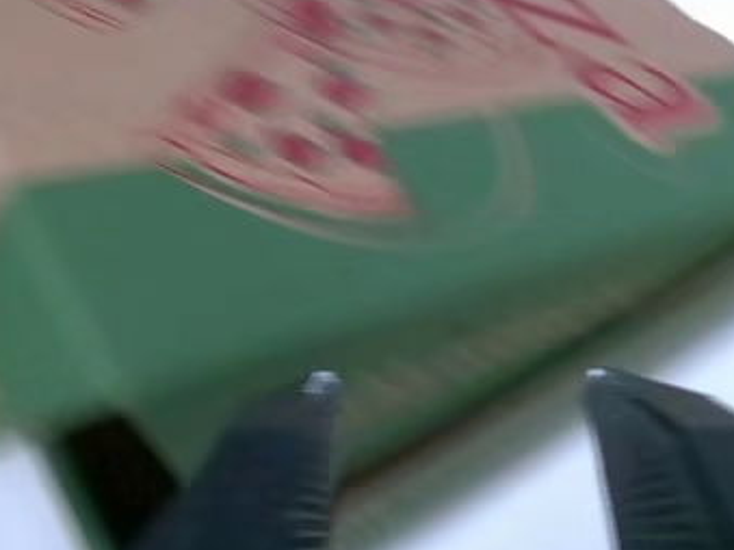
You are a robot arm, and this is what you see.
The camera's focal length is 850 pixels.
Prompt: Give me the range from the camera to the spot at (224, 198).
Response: roughly 146 millimeters

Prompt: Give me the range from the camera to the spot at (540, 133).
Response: roughly 189 millimeters

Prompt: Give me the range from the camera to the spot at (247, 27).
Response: roughly 187 millimeters

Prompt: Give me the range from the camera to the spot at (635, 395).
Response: roughly 84 millimeters

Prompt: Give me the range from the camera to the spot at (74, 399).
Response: roughly 117 millimeters

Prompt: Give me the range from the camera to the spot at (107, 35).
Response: roughly 170 millimeters

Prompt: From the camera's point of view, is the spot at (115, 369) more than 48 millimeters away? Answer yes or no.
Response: yes

